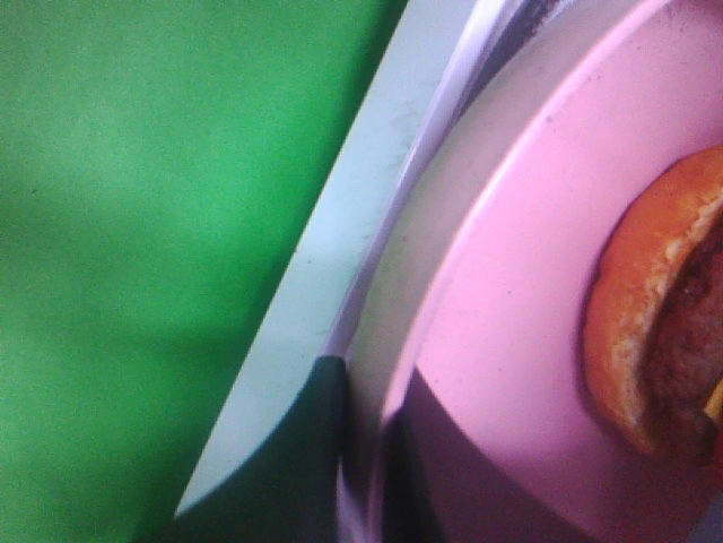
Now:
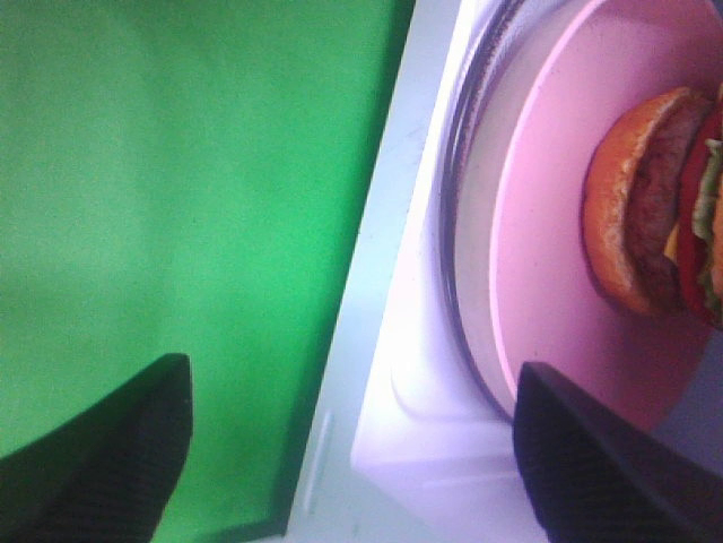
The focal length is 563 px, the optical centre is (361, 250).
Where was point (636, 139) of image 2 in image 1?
[697, 210]
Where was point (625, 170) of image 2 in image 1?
[669, 256]
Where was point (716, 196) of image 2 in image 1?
out of view
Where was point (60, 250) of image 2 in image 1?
out of view
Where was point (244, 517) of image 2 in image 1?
out of view
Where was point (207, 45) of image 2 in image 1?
out of view
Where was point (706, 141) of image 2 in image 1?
out of view
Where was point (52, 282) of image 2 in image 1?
out of view
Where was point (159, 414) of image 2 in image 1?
on the gripper
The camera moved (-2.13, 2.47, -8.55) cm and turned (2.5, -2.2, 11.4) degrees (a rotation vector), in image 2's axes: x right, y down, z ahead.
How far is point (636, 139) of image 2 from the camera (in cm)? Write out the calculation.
Same point in image 1: (697, 210)
Lens distortion: small
Without the rotation = (697, 210) rotated by (-2.5, 2.2, -11.4) degrees = (713, 165)
Disparity in x = 713 − 636 = 77 px
Pixels from centre = 713 − 361 = 352 px
Depth = (focal length × move right − pixels from centre × move ahead) ÷ disparity = (563 × (-2.13) − 352 × (-8.55)) ÷ 77 = (-1199.19 − (-3009.6)) ÷ 77 = 1810.41 ÷ 77 = 23.5 cm
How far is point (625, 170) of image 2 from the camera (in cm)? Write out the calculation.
Same point in image 1: (669, 256)
Lens distortion: small
Without the rotation = (669, 256) rotated by (-2.5, 2.2, -11.4) degrees = (695, 216)
Disparity in x = 695 − 625 = 70 px
Pixels from centre = 695 − 361 = 334 px
Depth = (focal length × move right − pixels from centre × move ahead) ÷ disparity = (563 × (-2.13) − 334 × (-8.55)) ÷ 70 = (-1199.19 − (-2855.7)) ÷ 70 = 1656.51 ÷ 70 = 23.7 cm
